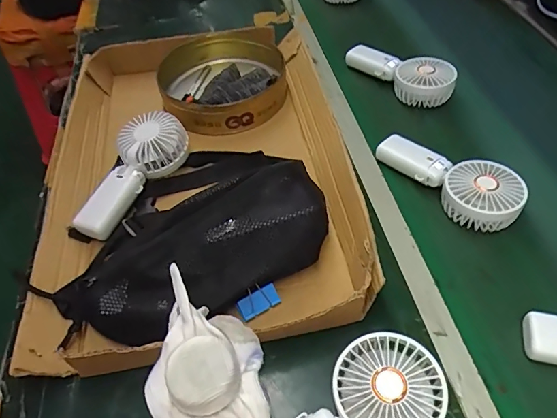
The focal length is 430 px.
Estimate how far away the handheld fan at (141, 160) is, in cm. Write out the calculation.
Edges: (72, 226), (180, 121)
Actual size ≈ 18.4 cm
Size in pixels = √((180 - 72)² + (226 - 121)²) = 151 px
Depth = focal length · actual size / size in pixels = 430 · 18.4 / 151 = 52.4 cm
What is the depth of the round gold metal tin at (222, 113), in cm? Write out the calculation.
Edges: (157, 85), (287, 85)
Actual size ≈ 19.9 cm
Size in pixels = 287 - 157 = 130 px
Depth = focal length · actual size / size in pixels = 430 · 19.9 / 130 = 65.8 cm
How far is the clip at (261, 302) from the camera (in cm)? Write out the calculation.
Edges: (238, 311), (276, 290)
Actual size ≈ 4.4 cm
Size in pixels = √((276 - 238)² + (311 - 290)²) = 43 px
Depth = focal length · actual size / size in pixels = 430 · 4.4 / 43 = 44.0 cm
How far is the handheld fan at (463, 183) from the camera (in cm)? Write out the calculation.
Edges: (375, 156), (524, 206)
Actual size ≈ 19.8 cm
Size in pixels = √((524 - 375)² + (206 - 156)²) = 157 px
Depth = focal length · actual size / size in pixels = 430 · 19.8 / 157 = 54.2 cm
